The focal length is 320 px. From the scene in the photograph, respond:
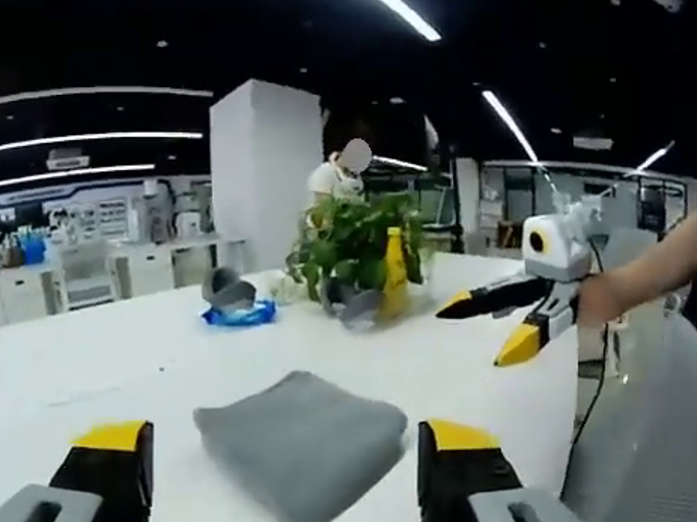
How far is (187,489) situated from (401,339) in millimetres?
486

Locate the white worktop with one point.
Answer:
[23,396]

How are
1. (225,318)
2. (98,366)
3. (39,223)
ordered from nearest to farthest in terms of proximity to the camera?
(98,366), (225,318), (39,223)

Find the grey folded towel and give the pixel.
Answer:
(303, 444)

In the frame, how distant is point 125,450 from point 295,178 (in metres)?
3.722

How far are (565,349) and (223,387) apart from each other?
64.5 centimetres

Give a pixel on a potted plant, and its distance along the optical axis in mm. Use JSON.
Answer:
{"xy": [354, 253], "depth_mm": 762}

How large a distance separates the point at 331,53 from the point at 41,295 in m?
3.593

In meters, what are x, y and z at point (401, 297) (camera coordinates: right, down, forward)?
(0.127, 0.085, 0.755)

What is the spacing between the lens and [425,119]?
185.0cm

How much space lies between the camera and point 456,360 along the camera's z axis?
0.524 meters

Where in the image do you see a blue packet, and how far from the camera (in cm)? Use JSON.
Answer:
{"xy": [238, 315], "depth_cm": 69.3}

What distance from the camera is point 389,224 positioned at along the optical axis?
76.2cm

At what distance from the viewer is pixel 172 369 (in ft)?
1.523

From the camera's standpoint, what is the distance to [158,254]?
2418 millimetres

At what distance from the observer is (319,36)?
260.0 centimetres

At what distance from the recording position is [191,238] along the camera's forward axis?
3.239m

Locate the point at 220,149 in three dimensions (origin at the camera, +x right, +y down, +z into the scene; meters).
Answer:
(-1.586, -1.455, 3.666)

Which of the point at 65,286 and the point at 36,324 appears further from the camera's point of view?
the point at 65,286

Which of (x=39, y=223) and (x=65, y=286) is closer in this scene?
(x=65, y=286)

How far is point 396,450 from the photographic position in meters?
0.302
